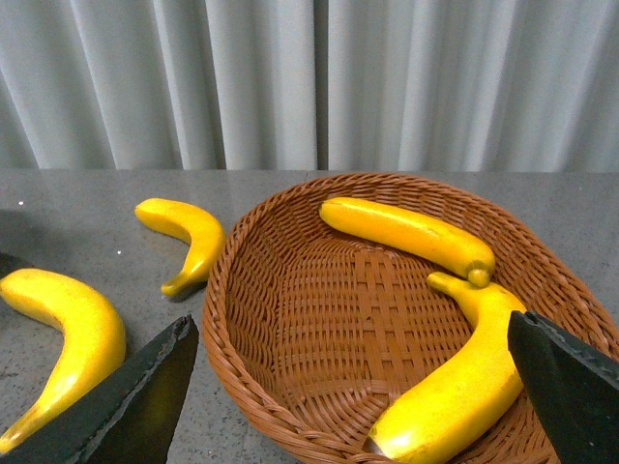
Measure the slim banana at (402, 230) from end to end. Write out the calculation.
Actual size: about 17.5 cm
Edges: (327, 200), (495, 267)
Size in pixels = sqrt((495 - 327)^2 + (267 - 200)^2) = 181 px
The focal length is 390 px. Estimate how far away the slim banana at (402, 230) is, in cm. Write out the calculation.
Distance = focal length * actual size / size in pixels = 390 * 17.5 / 181 = 37.7 cm
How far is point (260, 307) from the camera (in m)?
0.308
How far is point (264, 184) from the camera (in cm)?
60.0
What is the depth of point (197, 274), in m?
0.355
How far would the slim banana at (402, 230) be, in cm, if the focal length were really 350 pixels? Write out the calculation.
Distance = focal length * actual size / size in pixels = 350 * 17.5 / 181 = 33.8 cm
